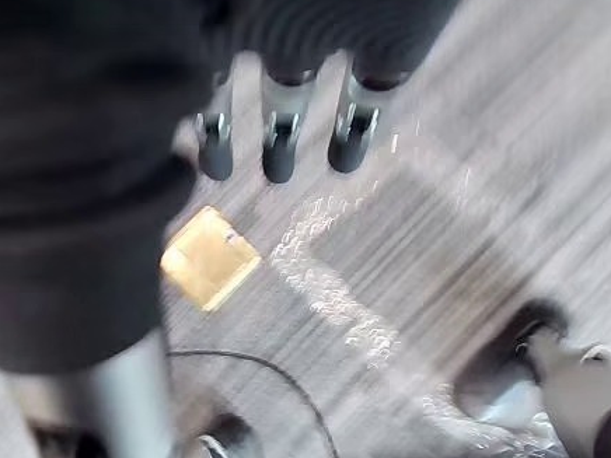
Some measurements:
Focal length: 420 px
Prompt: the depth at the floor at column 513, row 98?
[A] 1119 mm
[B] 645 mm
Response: B

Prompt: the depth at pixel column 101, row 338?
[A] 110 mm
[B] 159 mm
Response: A

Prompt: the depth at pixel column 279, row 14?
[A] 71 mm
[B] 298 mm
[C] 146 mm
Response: A

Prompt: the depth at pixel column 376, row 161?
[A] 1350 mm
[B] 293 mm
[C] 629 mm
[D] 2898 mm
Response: C

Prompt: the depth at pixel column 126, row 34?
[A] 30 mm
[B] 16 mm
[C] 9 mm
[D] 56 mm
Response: D

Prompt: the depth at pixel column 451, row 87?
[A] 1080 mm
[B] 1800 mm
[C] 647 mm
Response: C

